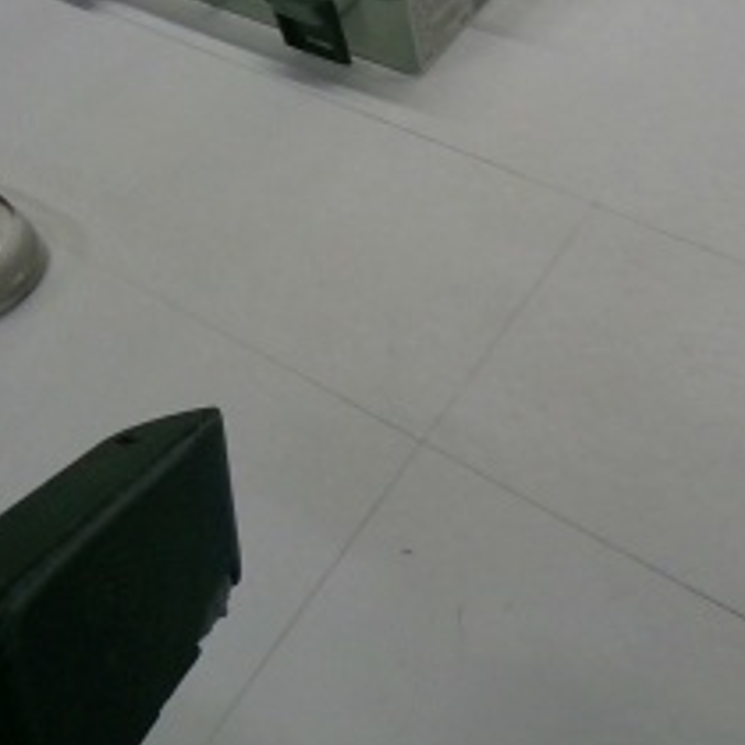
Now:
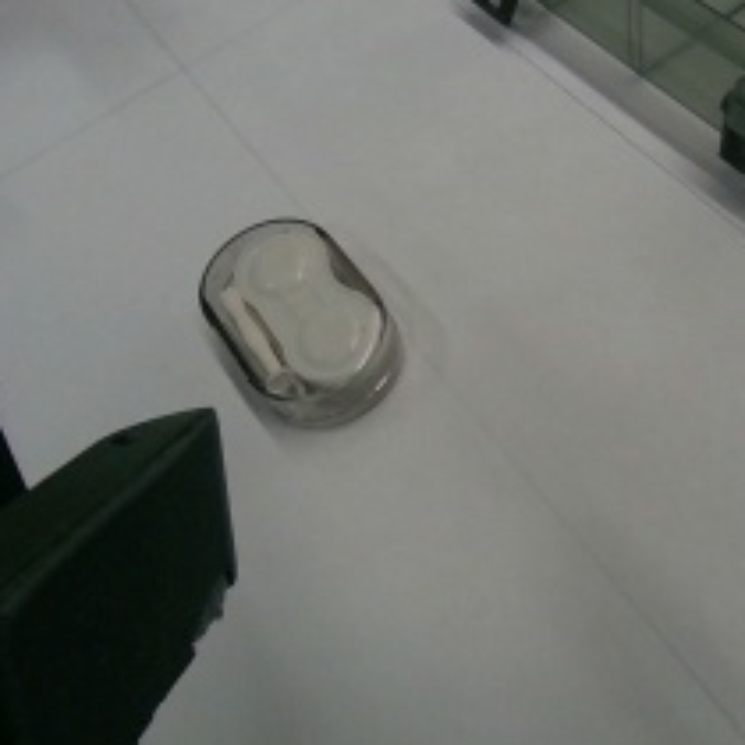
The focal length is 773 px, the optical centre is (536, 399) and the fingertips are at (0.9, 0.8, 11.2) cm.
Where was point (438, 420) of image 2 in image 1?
[89, 290]
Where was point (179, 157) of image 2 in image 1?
out of view
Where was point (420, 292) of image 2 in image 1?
[52, 203]
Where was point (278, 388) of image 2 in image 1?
out of view
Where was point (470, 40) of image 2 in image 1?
[62, 12]
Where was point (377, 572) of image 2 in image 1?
[56, 412]
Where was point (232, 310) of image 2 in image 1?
out of view
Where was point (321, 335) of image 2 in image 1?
out of view
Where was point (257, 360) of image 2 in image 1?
out of view
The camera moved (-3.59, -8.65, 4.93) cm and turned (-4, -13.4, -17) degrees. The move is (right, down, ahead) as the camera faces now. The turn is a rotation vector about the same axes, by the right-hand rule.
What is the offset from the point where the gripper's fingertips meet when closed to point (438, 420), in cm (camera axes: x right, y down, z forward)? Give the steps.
Same point in image 1: (89, 290)
Lens distortion: small
With the camera's turn undone = (89, 290) rotated by (4, 13.4, 17) degrees = (351, 156)
Disparity in y = 156 - 420 = -264 px
Pixels from centre = 156 - 399 = -243 px
Depth = (focal length · move down - pixels from centre · move ahead) / disparity = (773 · (-8.65) - (-243) · 4.93) / (-264) = (-6686.45 - (-1197.99)) / (-264) = -5488.46 / (-264) = 20.8 cm
Right of the camera = (x - centre x) · depth / focal length = (438 - 536) · 20.8 / 773 = -2.6 cm
Down from the camera = (y - centre y) · depth / focal length = (420 - 399) · 20.8 / 773 = 0.6 cm
From the fingertips = (right, down, depth) - fingertips = (-2.6, 0.6, 20.8) - (0.9, 0.8, 11.2) = (-3.5, -0.2, 9.6) cm
Is that point where the fingertips would close? no
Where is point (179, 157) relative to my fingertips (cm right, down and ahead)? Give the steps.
Same point in image 1: out of view, so can't triangulate
Estimated depth ≈ 26.3 cm
Right of the camera ≈ -12.3 cm
Down from the camera ≈ -8.3 cm
From the fingertips = (right, down, depth) - fingertips = (-12.3, -8.3, 26.3) - (0.9, 0.8, 11.2) = (-13.2, -9.1, 15.1) cm
Is that point where the fingertips would close? no
